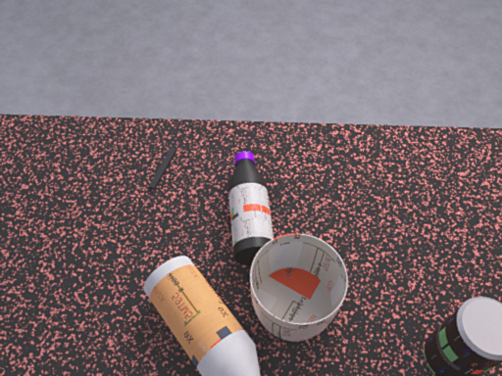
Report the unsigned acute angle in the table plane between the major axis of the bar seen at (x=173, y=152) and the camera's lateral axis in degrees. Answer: About 71°.
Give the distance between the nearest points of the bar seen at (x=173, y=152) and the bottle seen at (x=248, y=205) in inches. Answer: About 4 inches.
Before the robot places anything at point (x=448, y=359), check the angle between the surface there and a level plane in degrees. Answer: About 90°.
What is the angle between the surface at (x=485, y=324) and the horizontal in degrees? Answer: About 0°.
